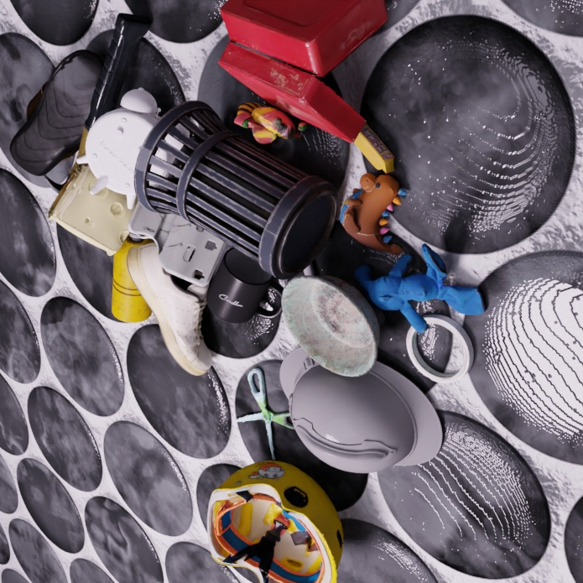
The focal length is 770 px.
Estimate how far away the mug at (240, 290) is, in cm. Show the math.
Opposite edges: (254, 259), (221, 320)
Actual size ≈ 10.2 cm
Size in the image = √((254 - 221)² + (320 - 259)²) = 69 px
Depth = focal length × actual size / size in the image = 770 × 10.2 / 69 = 113.8 cm
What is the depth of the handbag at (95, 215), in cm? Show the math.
Opposite edges: (59, 191), (128, 233)
Actual size ≈ 12.9 cm
Size in the image = √((128 - 59)² + (233 - 191)²) = 81 px
Depth = focal length × actual size / size in the image = 770 × 12.9 / 81 = 122.6 cm
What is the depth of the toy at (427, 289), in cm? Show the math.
Opposite edges: (355, 272), (483, 311)
Actual size ≈ 16.7 cm
Size in the image = √((483 - 355)² + (311 - 272)²) = 134 px
Depth = focal length × actual size / size in the image = 770 × 16.7 / 134 = 96.0 cm
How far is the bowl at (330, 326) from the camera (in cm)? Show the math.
Opposite edges: (336, 278), (336, 374)
Actual size ≈ 12.7 cm
Size in the image = 374 - 278 = 96 px
Depth = focal length × actual size / size in the image = 770 × 12.7 / 96 = 101.9 cm
